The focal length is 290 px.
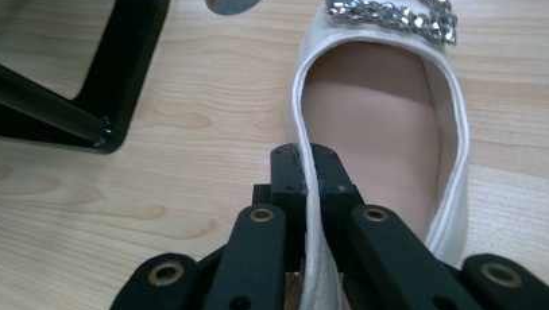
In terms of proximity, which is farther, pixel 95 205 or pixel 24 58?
pixel 24 58

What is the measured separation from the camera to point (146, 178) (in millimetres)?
181

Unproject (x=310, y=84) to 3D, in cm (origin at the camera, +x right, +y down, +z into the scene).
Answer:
(2.1, -4.1, 17.1)

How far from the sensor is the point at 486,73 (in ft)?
0.494

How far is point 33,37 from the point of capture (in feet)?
0.818

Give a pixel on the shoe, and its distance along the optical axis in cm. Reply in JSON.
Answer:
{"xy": [377, 107], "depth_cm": 15.9}

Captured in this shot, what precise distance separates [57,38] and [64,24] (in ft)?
0.043

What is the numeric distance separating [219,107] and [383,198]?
0.110 metres

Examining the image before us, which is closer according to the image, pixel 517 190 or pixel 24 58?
pixel 517 190

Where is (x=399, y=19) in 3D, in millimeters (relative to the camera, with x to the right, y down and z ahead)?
(53, -57, 122)

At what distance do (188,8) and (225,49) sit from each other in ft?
0.173

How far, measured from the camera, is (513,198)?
0.432 ft

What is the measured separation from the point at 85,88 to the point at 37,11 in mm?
128

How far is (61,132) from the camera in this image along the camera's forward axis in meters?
0.195

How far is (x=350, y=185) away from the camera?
8.4 centimetres

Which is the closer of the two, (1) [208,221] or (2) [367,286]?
(2) [367,286]

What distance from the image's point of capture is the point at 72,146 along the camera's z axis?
194mm

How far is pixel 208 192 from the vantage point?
16.9cm
